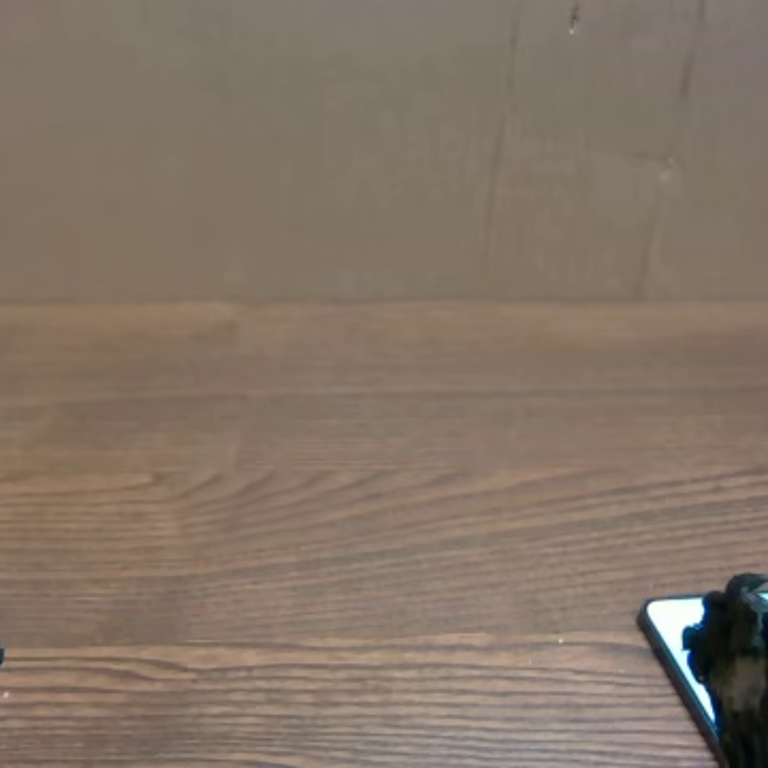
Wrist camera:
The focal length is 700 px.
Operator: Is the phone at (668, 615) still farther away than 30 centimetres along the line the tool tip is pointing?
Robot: nope
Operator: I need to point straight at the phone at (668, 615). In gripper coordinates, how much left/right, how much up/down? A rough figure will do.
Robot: 15 centimetres to the right, 15 centimetres down
